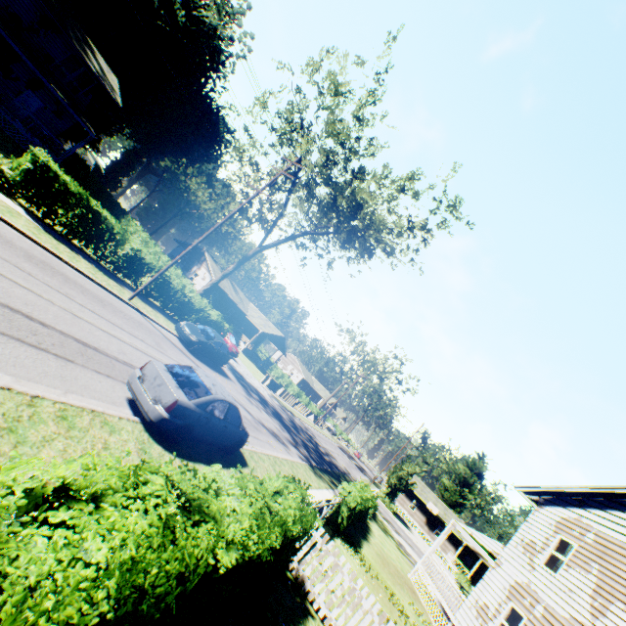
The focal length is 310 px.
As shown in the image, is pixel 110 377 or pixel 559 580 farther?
pixel 559 580

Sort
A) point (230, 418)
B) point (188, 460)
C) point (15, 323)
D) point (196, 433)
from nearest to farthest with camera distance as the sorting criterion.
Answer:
point (15, 323)
point (188, 460)
point (196, 433)
point (230, 418)

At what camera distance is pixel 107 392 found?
7516mm

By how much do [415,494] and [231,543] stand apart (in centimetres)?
6009

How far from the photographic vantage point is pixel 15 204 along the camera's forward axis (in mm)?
12711

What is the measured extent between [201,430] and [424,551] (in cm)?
4217

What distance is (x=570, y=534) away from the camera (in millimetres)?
13352

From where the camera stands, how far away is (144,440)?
22.9 feet

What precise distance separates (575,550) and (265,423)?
1588 cm

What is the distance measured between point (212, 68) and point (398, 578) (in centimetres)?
6302

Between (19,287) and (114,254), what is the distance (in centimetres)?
1056

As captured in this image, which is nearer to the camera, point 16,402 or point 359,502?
point 16,402

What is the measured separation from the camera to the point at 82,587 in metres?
1.89

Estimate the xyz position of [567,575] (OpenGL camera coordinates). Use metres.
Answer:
(9.93, -10.23, -12.20)

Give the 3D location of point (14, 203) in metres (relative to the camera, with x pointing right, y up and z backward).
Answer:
(-12.13, 4.43, -12.70)

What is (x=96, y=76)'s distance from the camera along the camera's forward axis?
25.8 meters

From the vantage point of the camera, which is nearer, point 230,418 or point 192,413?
point 192,413

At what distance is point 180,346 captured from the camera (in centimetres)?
1752

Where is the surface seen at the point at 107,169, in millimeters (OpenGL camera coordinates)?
(-42182, 29357, -64125)

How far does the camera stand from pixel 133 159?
65.2 meters

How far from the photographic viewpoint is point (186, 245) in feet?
155

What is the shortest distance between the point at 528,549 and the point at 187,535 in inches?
718

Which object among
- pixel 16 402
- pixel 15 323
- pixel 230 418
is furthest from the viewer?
pixel 230 418
